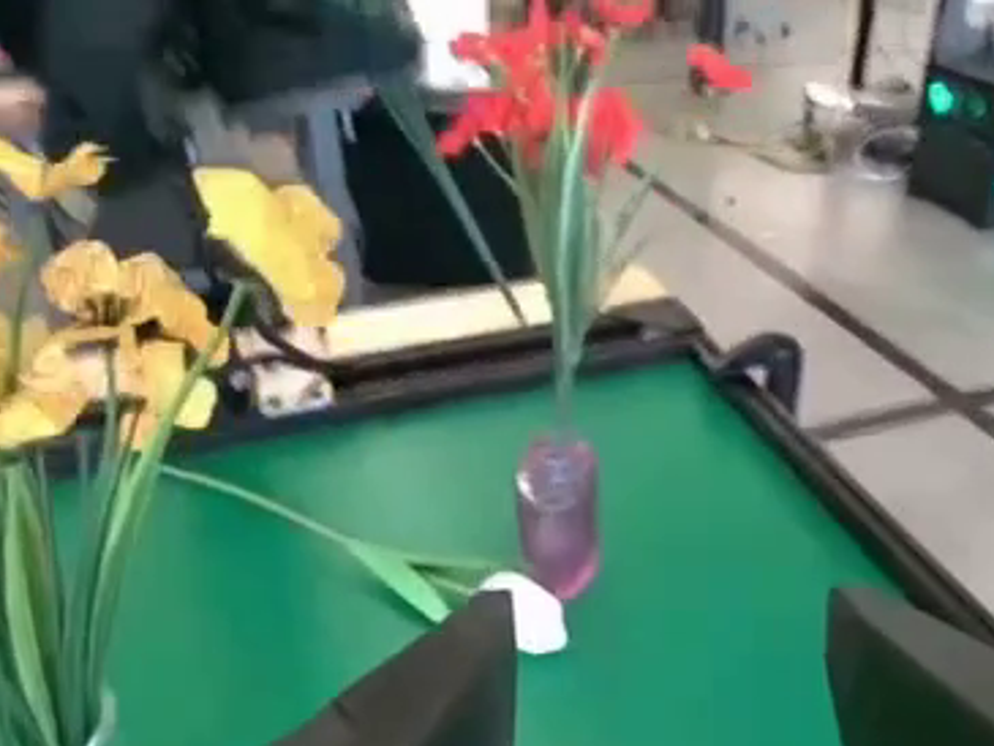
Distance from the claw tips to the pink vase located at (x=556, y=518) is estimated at 14 inches.
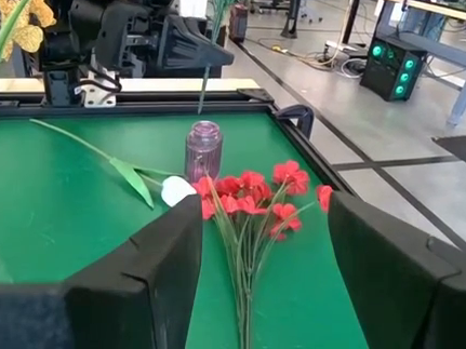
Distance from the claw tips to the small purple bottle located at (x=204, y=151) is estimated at 12 inches.
